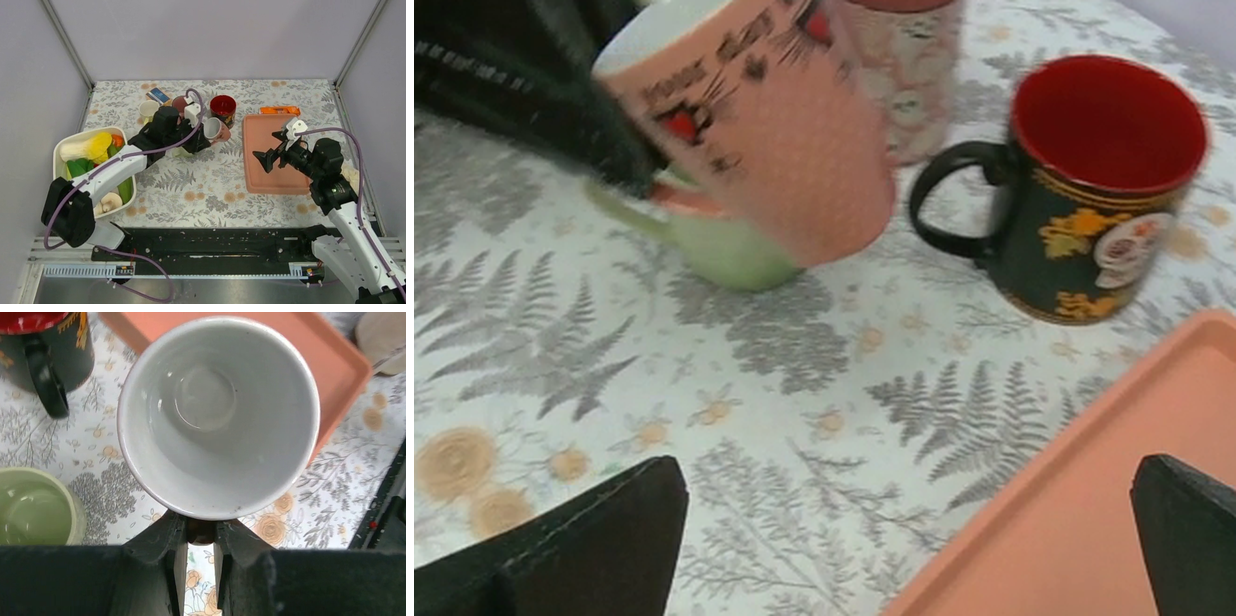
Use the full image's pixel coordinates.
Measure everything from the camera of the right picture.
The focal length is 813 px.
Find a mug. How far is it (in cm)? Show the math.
Pixel: (766, 94)
Endpoints: (671, 159), (848, 74)
Apparent size = √((848 − 671)² + (159 − 74)²) = 196 px
True size ≈ 5.8 cm
Distance from the camera = focal length × true size / apparent size = 813 × 5.8 / 196 = 24.1 cm
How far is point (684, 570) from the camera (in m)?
0.39
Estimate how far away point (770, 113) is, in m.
0.22
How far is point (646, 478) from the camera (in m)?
0.13
